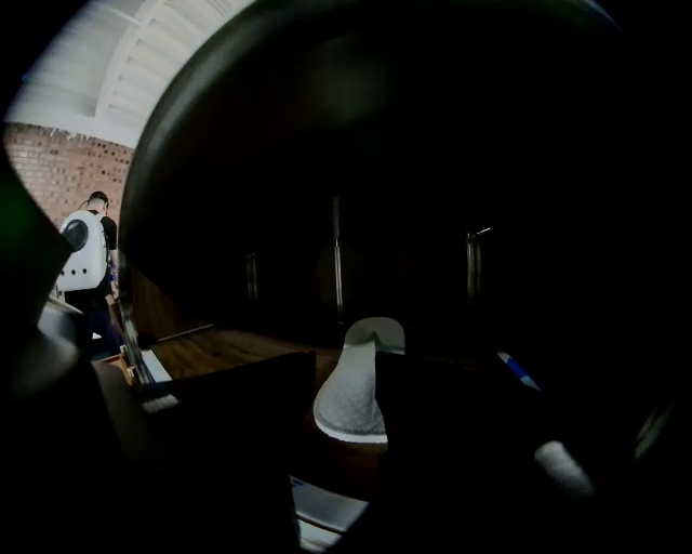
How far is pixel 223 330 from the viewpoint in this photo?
38.0 centimetres

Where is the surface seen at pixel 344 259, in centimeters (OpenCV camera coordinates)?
(0.4, -4.0, 45.6)

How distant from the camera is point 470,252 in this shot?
0.352 metres

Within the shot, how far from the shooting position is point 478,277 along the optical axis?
337 mm

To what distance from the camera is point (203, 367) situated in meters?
0.205

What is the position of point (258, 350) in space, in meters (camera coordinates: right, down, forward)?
(-0.169, 0.154, 0.290)

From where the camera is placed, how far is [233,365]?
0.226 meters

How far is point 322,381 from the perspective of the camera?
0.660 ft

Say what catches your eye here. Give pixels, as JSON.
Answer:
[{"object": "white slipper", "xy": [354, 406]}]

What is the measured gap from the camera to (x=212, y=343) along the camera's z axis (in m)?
0.297

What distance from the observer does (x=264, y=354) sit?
0.903 feet
